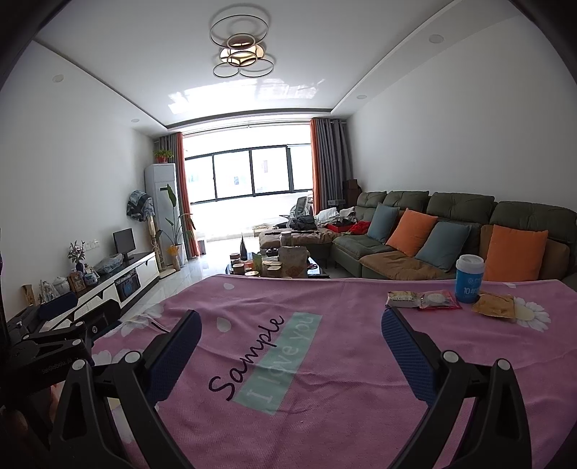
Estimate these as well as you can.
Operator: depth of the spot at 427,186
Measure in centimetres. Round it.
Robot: 189 cm
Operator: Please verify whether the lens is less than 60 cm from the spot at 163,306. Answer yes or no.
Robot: Yes
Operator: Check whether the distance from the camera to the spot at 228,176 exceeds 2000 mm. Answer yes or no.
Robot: Yes
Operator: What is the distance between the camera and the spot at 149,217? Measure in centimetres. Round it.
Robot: 274 cm
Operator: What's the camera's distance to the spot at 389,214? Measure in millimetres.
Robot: 2051 mm
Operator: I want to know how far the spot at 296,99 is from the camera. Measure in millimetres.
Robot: 2781 mm
